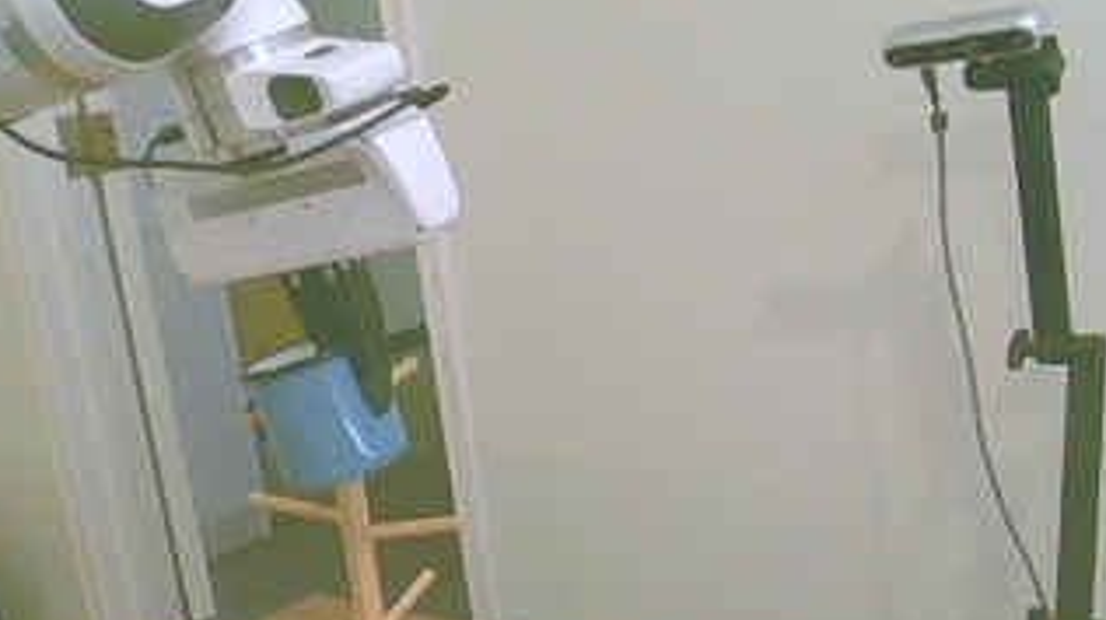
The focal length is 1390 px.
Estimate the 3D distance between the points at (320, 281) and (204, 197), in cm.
8.6
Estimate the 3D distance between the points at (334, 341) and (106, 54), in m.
0.22
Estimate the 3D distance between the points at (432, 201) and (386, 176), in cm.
2.7
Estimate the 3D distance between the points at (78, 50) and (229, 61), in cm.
9.5
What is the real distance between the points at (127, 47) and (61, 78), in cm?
4.4
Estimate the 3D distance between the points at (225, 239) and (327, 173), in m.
0.09
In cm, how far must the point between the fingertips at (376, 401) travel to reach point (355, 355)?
3.7
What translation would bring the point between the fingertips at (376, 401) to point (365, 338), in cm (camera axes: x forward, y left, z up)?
-2.8, 0.3, 3.6
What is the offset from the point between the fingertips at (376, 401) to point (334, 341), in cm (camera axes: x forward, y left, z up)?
-2.1, 2.2, 3.4
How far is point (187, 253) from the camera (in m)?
0.83
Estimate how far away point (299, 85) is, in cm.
71.0
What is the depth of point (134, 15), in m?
0.64
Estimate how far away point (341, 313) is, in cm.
80.0
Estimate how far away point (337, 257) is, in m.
0.78
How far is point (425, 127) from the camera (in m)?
0.74
